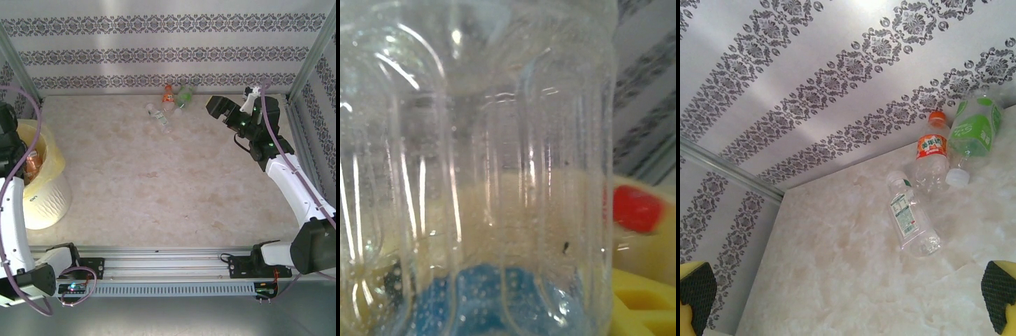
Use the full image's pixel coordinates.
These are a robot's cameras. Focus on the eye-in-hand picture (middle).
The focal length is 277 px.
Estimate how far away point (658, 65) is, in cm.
40.2
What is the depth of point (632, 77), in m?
0.375
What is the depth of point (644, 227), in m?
0.167
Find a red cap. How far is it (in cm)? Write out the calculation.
Location: (635, 208)
Endpoints: (630, 230), (642, 191)
Apparent size = sqrt((642 - 630)^2 + (230 - 191)^2) = 41 px
Actual size: about 2.5 cm
Distance from the camera = focal length * actual size / apparent size = 277 * 2.5 / 41 = 16.9 cm
